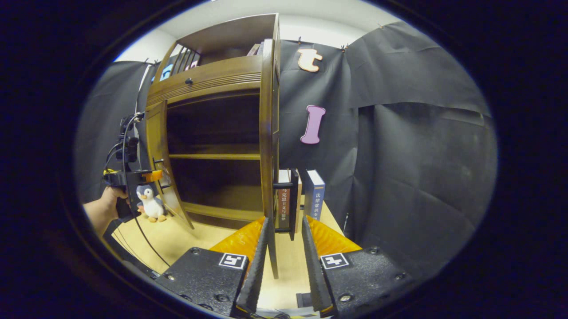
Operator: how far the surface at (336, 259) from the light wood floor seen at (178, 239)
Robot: My estimate is 69.0 cm.
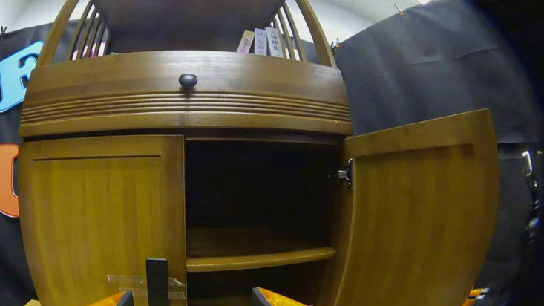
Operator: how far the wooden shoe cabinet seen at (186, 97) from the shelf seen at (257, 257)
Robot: My estimate is 28.6 cm.
